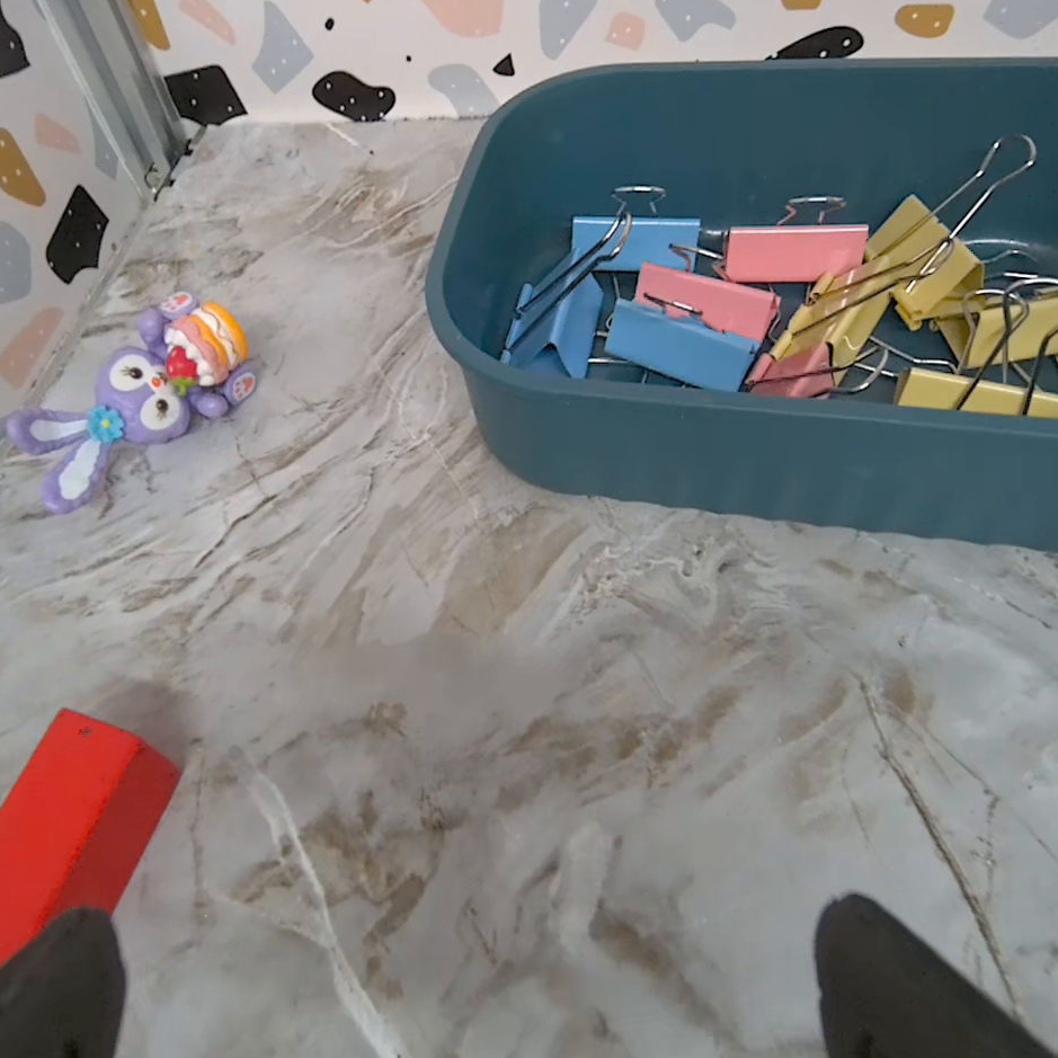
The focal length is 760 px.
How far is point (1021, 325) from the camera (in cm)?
26.3
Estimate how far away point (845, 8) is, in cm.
37.7
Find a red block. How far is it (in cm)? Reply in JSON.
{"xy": [63, 836], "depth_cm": 19.7}
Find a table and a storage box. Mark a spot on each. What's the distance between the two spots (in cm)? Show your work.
Table: at (567, 745), depth ≈ 22.1 cm
Storage box: at (907, 498), depth ≈ 22.3 cm
Difference in the image plane ≈ 12.1 cm
Depth difference = 22.3 - 22.1 = 0.2 cm
Distance = √(difference in the image plane² + depth difference²) = √(12.1² + 0.2²) = 12.1 cm
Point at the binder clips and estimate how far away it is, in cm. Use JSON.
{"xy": [802, 308], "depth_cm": 29.6}
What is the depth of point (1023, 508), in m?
0.21
